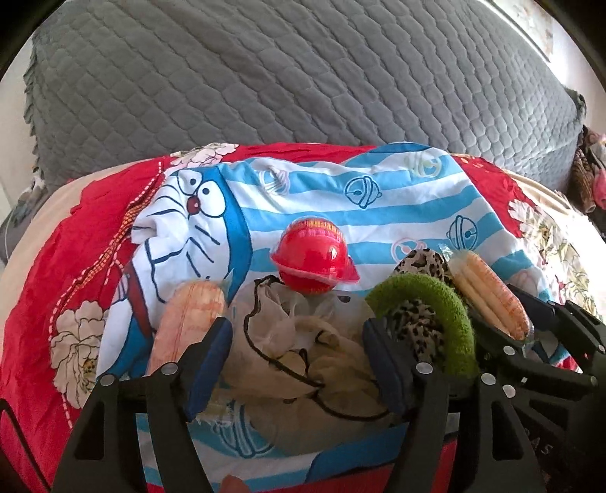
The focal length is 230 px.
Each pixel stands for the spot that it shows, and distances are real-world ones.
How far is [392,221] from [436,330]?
0.131 meters

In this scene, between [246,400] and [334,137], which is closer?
[246,400]

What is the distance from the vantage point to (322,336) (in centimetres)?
11.0

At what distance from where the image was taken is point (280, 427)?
0.284 feet

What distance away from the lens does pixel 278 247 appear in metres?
0.140

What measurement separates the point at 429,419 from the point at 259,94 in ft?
1.475

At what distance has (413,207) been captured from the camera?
209 mm

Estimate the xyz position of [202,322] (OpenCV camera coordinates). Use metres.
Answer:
(-0.052, 0.033, 0.114)

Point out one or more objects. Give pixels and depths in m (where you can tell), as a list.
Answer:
- green fuzzy ring (443, 307)
- red ball capsule (312, 261): 0.130 m
- wrapped orange snack pack (189, 322): 0.114 m
- leopard-print cloth (420, 261): 0.150 m
- blue-and-white striped cartoon cloth (303, 189): 0.209 m
- beige drawstring pouch (311, 341): 0.109 m

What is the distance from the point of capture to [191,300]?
12.4 centimetres

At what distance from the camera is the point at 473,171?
294 millimetres

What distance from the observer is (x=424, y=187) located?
0.198 metres

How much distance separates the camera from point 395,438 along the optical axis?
0.236ft

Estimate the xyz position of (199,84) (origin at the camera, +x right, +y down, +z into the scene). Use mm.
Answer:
(-176, -306, 295)

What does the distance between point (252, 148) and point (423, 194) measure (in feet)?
0.830

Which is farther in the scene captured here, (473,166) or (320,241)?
(473,166)

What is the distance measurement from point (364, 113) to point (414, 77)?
0.150 m

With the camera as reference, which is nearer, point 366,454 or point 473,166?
point 366,454
